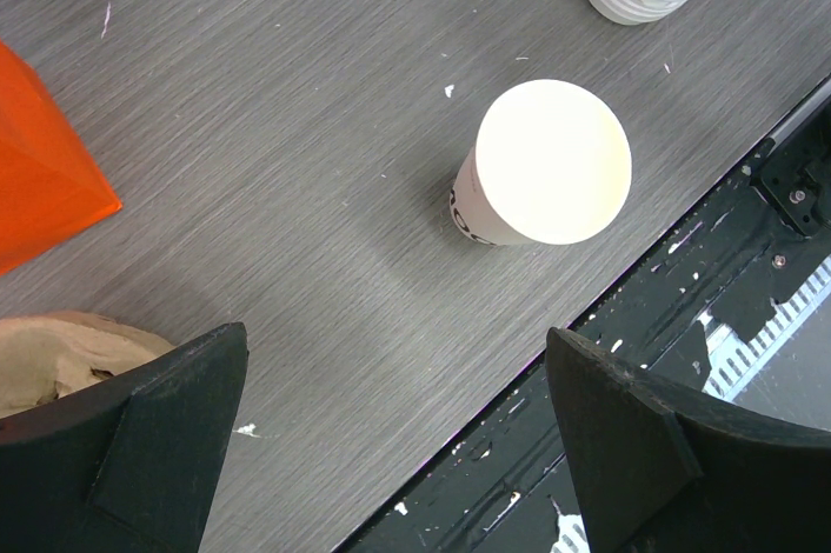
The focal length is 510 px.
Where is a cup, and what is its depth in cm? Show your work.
Pixel: (544, 179)
Edge pixels: (539, 80), (539, 241)
Size in the image = 241 − 80 = 161 px
True size ≈ 8.6 cm
Distance = focal length × true size / size in the image = 510 × 8.6 / 161 = 27.2 cm
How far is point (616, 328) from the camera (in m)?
0.39
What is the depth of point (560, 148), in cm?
26.8
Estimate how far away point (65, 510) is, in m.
0.07
